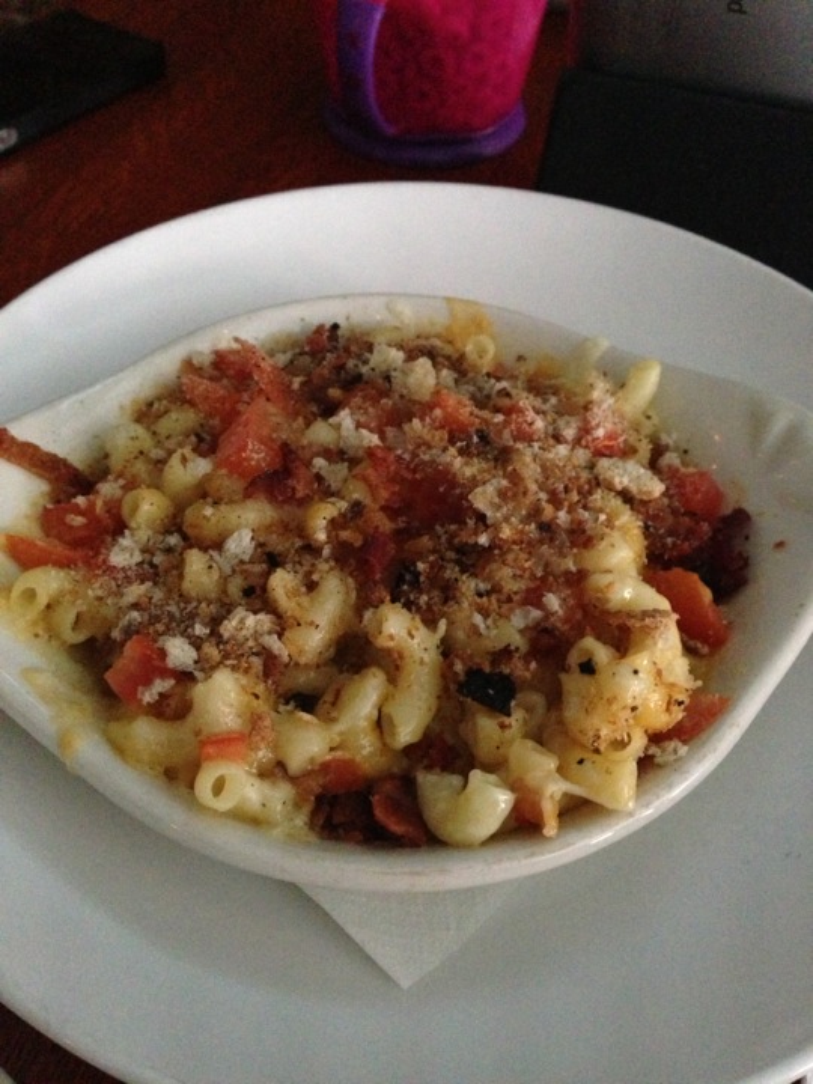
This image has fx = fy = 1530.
### Determine the physical width of the diced tomato piece at column 252, row 441. In meters, please. Format: JSON
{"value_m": 0.017}

### Need depth of the diced tomato piece at column 252, row 441 from the camera. In meters, please. Format: JSON
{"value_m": 0.403}

### Camera-to-white paper napkin range in meters? Format: JSON
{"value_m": 0.341}

### Let me check the distance from the diced tomato piece at column 252, row 441 to the white paper napkin at column 411, row 923. In meters, please. Format: JSON
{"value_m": 0.135}

